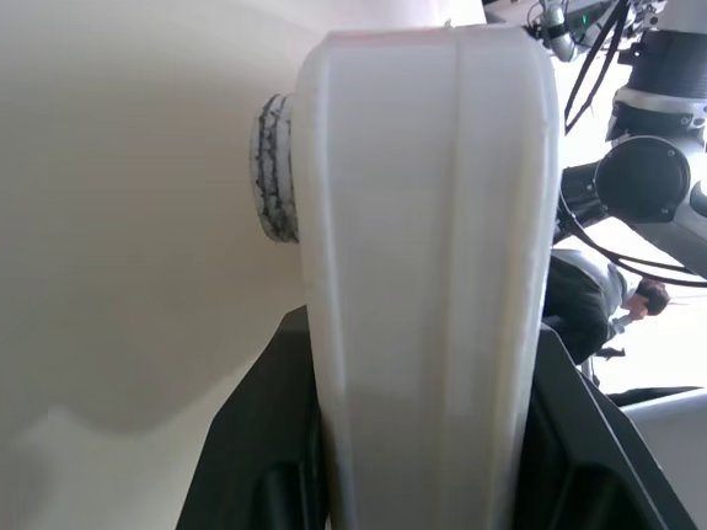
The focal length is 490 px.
The depth of the box @ (424, 288) is 56mm.
The camera's distance to pixel (439, 507) comes out to 62mm.
Measured from the camera, pixel (673, 16) is 307mm away.
From the viewpoint of this photo, pixel (389, 346) is 57mm away.
The z-distance from the camera to pixel (638, 215) is 330mm.
Pixel (312, 265) is at a depth of 57mm.
The photo places pixel (294, 370) at a depth of 66mm.
